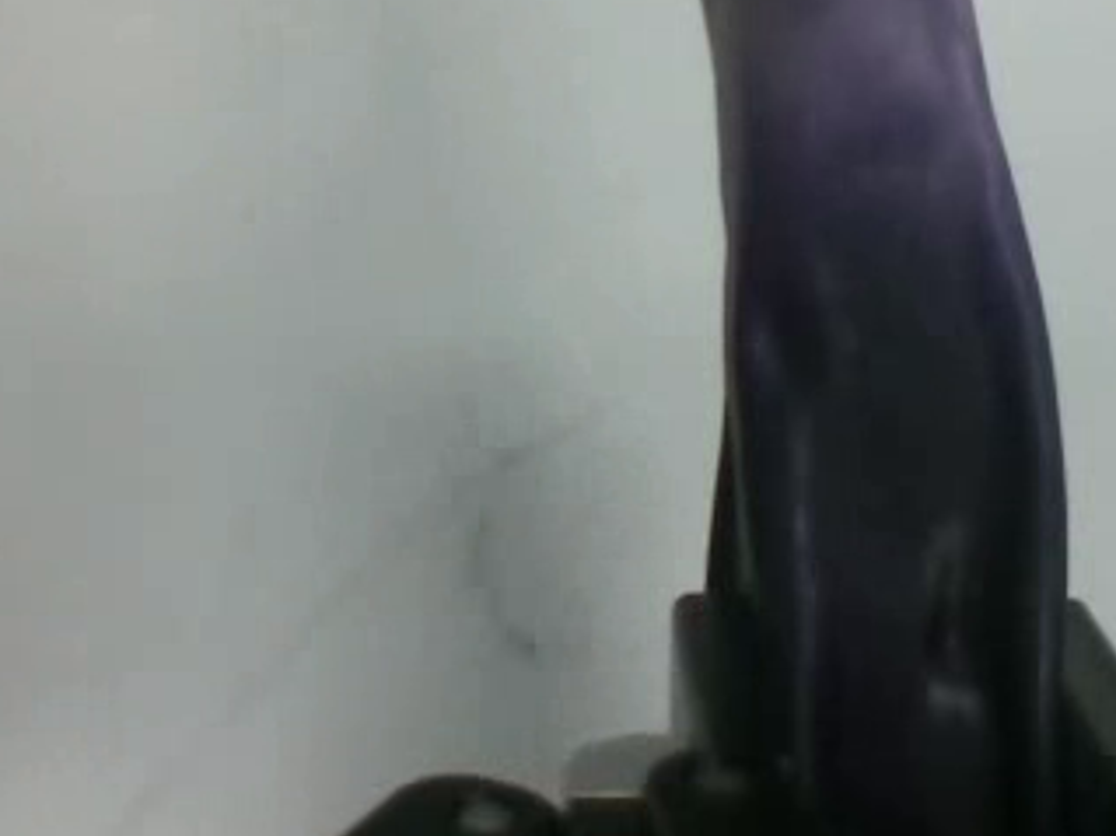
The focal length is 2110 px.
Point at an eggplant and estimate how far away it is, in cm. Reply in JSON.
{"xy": [890, 519], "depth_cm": 15.3}
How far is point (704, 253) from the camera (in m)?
0.32
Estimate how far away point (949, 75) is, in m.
0.15
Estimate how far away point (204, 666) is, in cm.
29.9
